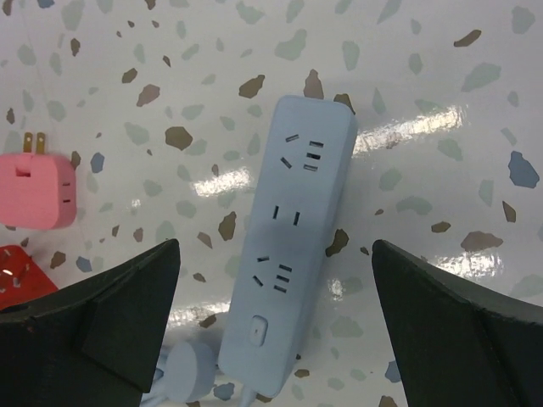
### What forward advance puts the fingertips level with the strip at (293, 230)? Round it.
~0.03 meters.

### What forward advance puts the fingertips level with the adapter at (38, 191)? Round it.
~0.09 meters.

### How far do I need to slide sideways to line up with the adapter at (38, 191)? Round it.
0.18 meters to the left.

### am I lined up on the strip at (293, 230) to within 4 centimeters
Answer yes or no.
Yes.

